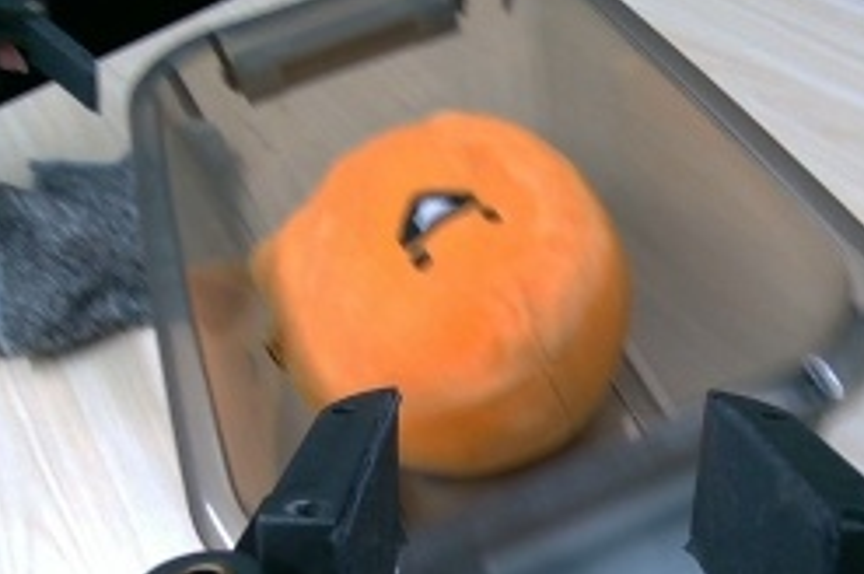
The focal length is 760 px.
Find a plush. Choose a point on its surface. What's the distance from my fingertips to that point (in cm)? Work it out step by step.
Where the fingertips would meet: at (535, 450), depth ~ 11.2 cm
Plush: at (452, 302), depth ~ 21.6 cm
Ahead = object depth - fingertip depth = 21.6 - 11.2 = 10.4 cm
Right of the fingertips ~ -1.5 cm
Down from the fingertips ~ -3.4 cm
Distance = sqrt(ahead**2 + right**2 + down**2) = sqrt(10.4**2 + (-1.5)**2 + (-3.4)**2) = 11.0 cm
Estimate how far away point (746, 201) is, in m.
0.21
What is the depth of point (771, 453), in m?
0.08
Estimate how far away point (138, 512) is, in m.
0.32
